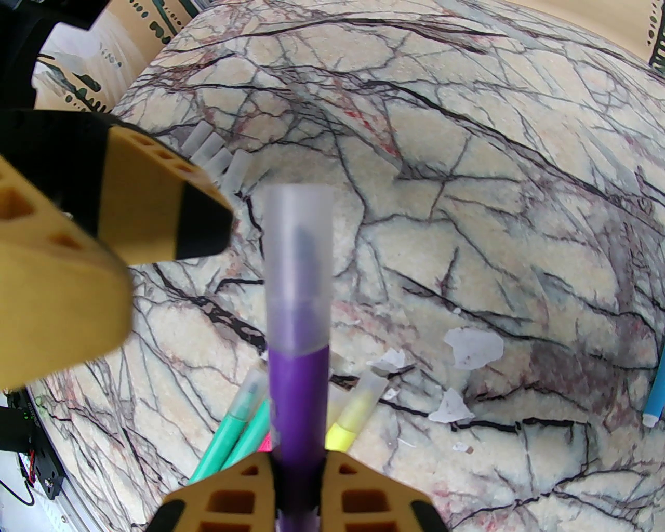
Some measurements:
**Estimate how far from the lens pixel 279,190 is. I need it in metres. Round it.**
Approx. 0.07m.

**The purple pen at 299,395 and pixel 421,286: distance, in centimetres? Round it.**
Approx. 15cm.

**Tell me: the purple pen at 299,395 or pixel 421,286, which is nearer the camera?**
The purple pen at 299,395.

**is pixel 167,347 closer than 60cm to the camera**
Yes.

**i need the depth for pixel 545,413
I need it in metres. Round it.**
Approx. 0.14m.

